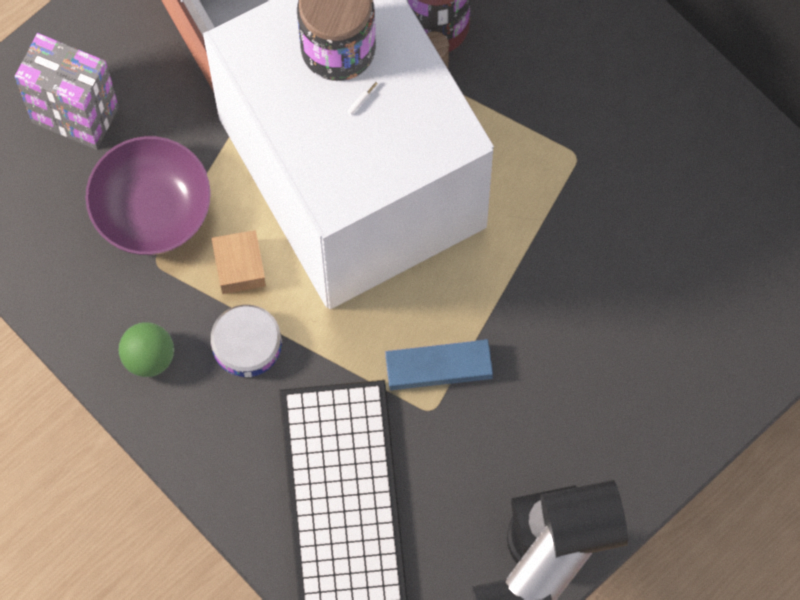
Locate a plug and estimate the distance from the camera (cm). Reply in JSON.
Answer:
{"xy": [361, 100], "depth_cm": 310.1}

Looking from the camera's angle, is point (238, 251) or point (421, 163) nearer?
point (421, 163)

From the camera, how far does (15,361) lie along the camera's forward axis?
13.163 feet

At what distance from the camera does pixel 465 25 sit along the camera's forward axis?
3388 millimetres

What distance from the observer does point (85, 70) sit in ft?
10.667

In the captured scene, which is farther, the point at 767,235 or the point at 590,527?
the point at 767,235

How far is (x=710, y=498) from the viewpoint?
3944 mm

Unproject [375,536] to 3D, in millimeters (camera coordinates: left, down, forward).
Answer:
(29, 283, 3217)

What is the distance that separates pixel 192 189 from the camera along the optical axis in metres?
3.353

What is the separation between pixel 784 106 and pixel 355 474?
28.15 inches

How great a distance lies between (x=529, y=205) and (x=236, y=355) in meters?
0.416

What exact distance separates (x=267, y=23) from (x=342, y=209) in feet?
0.809

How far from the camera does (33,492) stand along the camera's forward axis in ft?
12.965

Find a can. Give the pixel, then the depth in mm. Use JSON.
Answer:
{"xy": [246, 340], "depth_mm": 3272}

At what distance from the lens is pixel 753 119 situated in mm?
3394

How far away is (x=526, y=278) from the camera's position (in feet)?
10.932

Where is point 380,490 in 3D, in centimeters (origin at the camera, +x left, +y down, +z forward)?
(2.3, 22.9, 323.4)

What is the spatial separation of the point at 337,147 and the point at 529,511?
474 millimetres

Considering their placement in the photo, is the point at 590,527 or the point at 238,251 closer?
the point at 590,527
